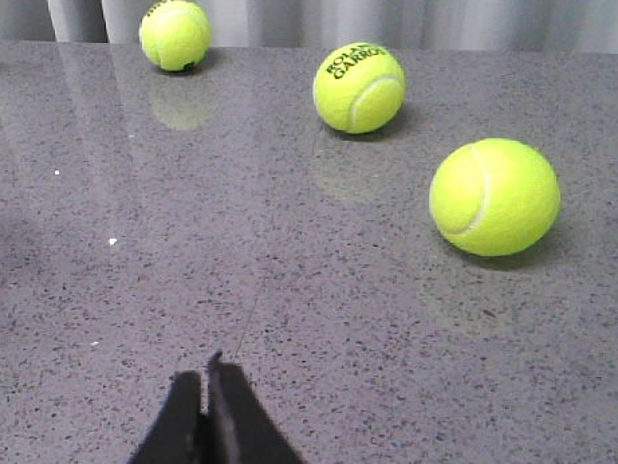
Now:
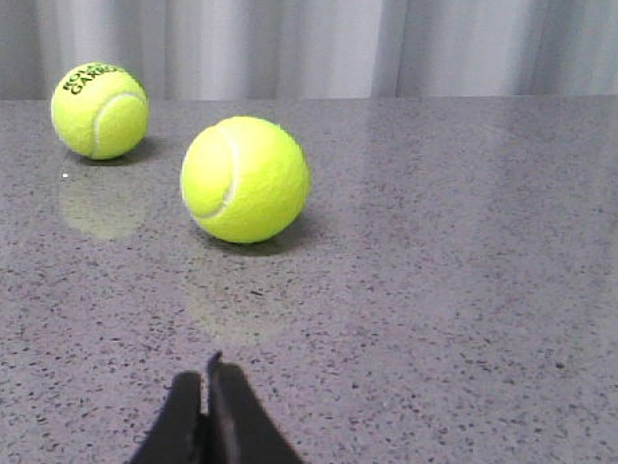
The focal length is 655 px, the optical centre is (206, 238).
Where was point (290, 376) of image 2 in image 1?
[508, 407]
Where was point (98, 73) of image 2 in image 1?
[361, 57]
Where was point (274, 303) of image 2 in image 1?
[504, 327]
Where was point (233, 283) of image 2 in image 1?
[468, 299]
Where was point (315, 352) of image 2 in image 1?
[536, 386]
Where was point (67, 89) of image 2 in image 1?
[330, 72]
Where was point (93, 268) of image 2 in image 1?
[342, 264]
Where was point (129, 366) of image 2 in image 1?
[369, 372]
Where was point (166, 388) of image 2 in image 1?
[399, 398]
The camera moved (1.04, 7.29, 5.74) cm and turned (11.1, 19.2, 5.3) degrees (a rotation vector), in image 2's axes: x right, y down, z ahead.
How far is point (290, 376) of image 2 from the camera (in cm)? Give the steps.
Same point in image 1: (508, 407)
Lens distortion: small
Corrected for the turn = (508, 407) rotated by (-11.1, -19.2, -5.3) degrees = (299, 509)
Shift in y = 509 - 376 = 133 px
Pixels from centre = 509 - 238 = 271 px
Depth = (focal length * move down - pixels from centre * move ahead) / shift = (655 * 7.29 - 271 * 5.74) / 133 = (4774.95 - 1555.54) / 133 = 3219.41 / 133 = 24.2 cm
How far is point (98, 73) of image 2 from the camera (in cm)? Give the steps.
Same point in image 1: (361, 57)
Lens distortion: small
Corrected for the turn = (361, 57) rotated by (-11.1, -19.2, -5.3) degrees = (126, 188)
Shift in y = 188 - 73 = 115 px
Pixels from centre = 188 - 238 = -50 px
Depth = (focal length * move down - pixels from centre * move ahead) / shift = (655 * 7.29 - (-50) * 5.74) / 115 = (4774.95 - (-287)) / 115 = 5061.95 / 115 = 44.0 cm
